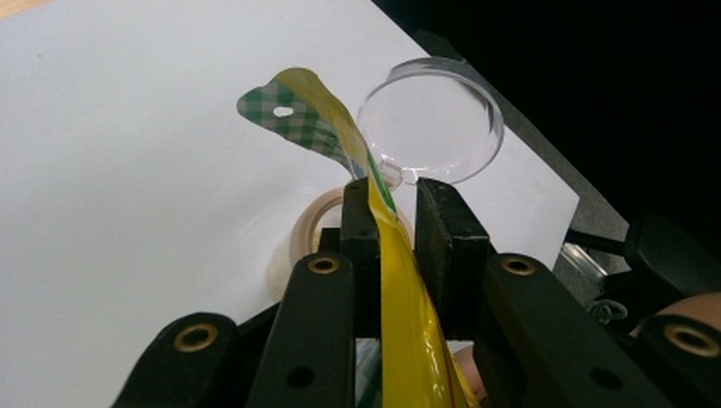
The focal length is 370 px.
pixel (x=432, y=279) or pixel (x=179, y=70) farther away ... pixel (x=179, y=70)
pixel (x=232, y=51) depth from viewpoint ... 344 mm
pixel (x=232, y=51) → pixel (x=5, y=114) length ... 174 mm
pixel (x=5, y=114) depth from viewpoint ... 253 mm
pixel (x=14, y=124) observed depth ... 253 mm
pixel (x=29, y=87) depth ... 265 mm
